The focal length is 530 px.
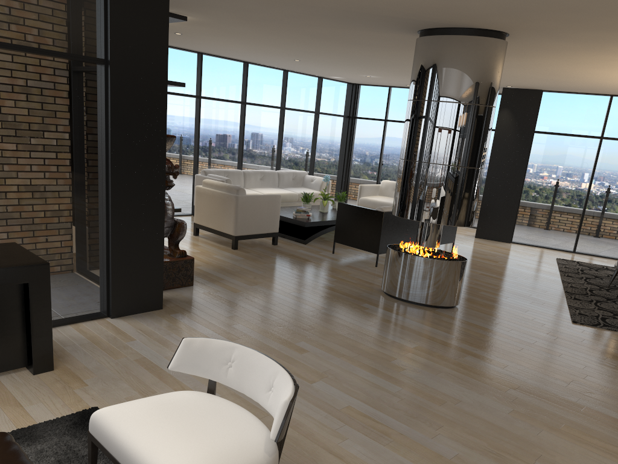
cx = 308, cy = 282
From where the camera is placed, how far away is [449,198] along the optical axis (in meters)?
5.35

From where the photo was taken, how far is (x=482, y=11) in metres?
4.27

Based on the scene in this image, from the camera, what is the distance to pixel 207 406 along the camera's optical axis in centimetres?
243

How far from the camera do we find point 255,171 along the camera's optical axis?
10.0m

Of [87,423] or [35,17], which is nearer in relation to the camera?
[87,423]

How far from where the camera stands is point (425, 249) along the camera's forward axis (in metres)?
5.62

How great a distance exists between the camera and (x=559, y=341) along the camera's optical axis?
506 cm

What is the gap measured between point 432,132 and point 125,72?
114 inches

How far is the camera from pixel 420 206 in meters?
5.47

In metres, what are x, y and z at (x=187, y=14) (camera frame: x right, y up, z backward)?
(-1.29, 2.86, -5.66)

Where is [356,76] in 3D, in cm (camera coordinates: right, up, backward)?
(91, 395, -1019)

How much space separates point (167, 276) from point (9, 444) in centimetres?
341

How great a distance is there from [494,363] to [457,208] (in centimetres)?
171

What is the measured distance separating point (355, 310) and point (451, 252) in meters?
1.24

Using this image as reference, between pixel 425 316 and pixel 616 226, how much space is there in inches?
235

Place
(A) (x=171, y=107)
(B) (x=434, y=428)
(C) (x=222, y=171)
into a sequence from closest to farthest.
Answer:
(B) (x=434, y=428) < (A) (x=171, y=107) < (C) (x=222, y=171)

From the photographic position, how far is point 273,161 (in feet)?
35.0

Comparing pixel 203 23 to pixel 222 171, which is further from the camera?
pixel 222 171

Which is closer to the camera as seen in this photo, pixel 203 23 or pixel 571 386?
pixel 571 386

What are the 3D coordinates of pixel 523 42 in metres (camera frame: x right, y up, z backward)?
(2.16, 2.42, -5.36)

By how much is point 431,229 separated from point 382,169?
6.62 m

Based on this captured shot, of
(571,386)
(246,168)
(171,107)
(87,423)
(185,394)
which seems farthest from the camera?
(246,168)

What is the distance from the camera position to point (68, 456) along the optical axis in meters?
2.67
